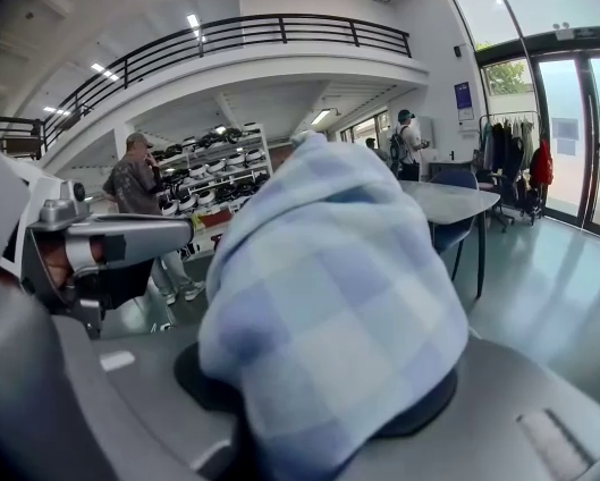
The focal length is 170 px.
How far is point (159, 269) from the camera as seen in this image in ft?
4.799

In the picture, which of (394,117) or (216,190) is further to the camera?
(394,117)

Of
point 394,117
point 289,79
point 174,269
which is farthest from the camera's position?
point 394,117

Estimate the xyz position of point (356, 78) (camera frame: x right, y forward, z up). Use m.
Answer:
(0.865, 1.994, 2.602)

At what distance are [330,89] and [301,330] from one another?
168.57 inches

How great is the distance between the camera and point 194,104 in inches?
91.85

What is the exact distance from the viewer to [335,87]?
2.777 meters

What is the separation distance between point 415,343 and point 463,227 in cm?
129.8

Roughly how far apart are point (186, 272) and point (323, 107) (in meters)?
4.922

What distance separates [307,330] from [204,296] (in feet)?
6.315

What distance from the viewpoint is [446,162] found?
2.244 m

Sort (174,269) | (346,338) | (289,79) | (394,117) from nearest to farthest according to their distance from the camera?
(346,338) → (174,269) → (289,79) → (394,117)

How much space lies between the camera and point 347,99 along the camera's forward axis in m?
3.492

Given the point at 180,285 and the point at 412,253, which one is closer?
the point at 412,253

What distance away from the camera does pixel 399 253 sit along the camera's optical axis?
70 mm

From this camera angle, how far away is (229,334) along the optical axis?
7.1 centimetres

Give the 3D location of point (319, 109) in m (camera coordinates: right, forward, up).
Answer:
(0.467, 3.893, 3.555)

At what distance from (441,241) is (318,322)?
44.56 inches

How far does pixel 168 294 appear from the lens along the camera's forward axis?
1561 millimetres

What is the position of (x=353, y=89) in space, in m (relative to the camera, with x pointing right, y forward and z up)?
(1.134, 2.897, 3.385)

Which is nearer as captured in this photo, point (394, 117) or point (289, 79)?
point (289, 79)

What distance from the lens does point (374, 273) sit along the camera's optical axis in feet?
0.221

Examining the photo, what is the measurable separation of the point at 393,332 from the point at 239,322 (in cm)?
6.5
